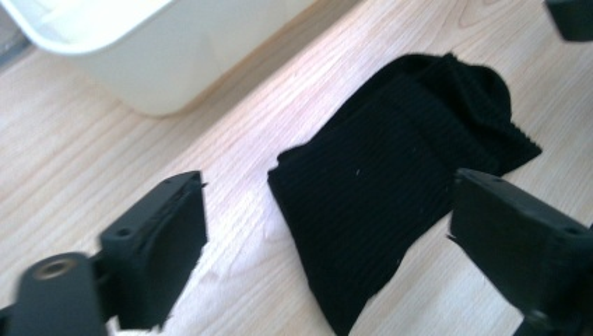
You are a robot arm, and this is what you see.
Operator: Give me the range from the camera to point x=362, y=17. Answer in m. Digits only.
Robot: 0.216
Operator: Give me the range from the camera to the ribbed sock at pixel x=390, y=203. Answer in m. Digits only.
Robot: 0.160
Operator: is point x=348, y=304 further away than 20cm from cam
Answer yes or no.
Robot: No
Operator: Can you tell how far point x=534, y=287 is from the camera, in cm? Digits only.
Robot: 6.5
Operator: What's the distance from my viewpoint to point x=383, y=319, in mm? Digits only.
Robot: 160
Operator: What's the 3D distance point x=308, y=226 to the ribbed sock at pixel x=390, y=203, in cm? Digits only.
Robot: 4.5
